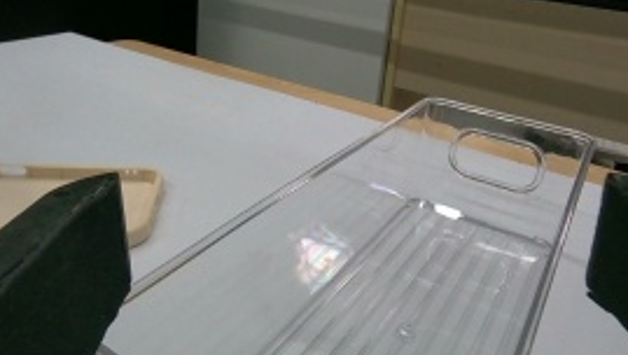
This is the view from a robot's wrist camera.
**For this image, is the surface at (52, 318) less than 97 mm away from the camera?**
Yes.

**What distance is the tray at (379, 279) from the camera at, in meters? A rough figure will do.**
The tray at (379, 279) is at a depth of 0.27 m.

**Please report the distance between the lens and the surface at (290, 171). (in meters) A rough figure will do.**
The depth of the surface at (290, 171) is 0.37 m.

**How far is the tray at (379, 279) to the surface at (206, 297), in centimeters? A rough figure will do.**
Taking depth into account, the tray at (379, 279) and the surface at (206, 297) are 11 cm apart.

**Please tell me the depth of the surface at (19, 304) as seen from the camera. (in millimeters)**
From the viewpoint of this photo, the surface at (19, 304) is 62 mm away.

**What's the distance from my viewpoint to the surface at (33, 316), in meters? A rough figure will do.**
The camera sees the surface at (33, 316) at a depth of 0.06 m.

